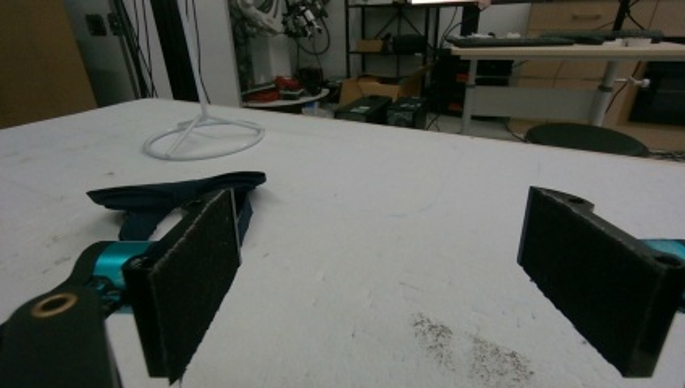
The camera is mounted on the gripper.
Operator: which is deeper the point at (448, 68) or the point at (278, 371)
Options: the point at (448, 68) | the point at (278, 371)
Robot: the point at (448, 68)
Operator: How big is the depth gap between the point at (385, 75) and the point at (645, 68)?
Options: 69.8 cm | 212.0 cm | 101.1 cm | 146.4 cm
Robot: 146.4 cm
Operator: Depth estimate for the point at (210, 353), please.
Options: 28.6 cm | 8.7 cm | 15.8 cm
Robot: 15.8 cm
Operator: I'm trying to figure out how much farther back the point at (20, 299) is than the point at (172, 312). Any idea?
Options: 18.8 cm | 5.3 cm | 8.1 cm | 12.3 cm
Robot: 12.3 cm
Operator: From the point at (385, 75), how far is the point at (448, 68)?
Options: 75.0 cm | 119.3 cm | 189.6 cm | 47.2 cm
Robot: 75.0 cm
